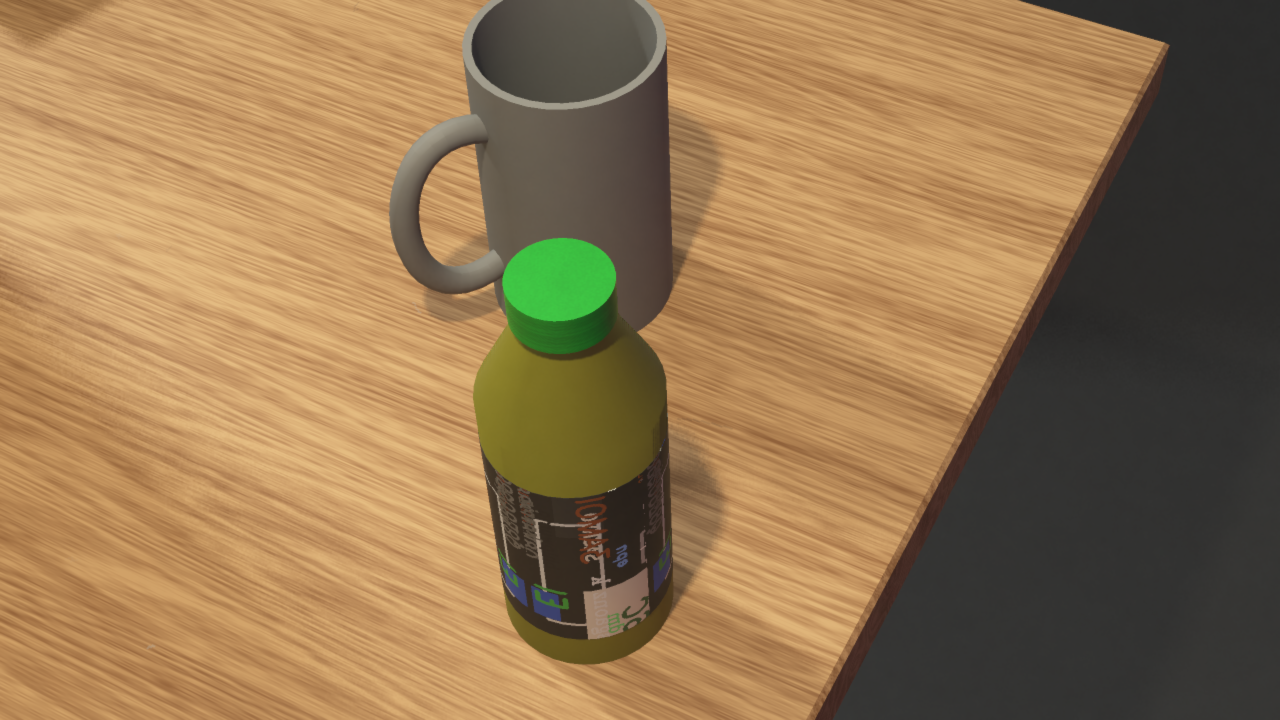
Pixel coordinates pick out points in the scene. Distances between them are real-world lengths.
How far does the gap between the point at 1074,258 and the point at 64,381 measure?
55.07 inches

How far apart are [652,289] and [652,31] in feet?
0.321

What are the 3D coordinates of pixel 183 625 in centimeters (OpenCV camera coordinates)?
(-14.8, 8.6, 59.5)

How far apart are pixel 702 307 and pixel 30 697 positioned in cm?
26.8

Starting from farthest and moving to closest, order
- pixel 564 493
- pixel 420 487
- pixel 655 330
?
pixel 655 330 > pixel 420 487 > pixel 564 493

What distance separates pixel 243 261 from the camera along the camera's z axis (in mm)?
701

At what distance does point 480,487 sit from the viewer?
0.627m

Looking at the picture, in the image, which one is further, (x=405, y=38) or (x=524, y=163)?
(x=405, y=38)

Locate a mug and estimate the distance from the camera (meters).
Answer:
(557, 147), 0.593 meters

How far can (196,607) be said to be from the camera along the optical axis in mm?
600

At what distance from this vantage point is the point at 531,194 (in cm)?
61.2

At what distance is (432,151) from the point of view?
1.961 feet

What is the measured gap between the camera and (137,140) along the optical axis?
747 mm

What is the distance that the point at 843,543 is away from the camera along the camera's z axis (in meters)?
0.608

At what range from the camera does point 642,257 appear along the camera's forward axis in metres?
0.645

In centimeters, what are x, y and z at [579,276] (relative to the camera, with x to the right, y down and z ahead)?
(-1.6, -2.2, 48.6)

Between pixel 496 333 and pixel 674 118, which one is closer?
pixel 496 333

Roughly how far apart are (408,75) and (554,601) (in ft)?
0.966
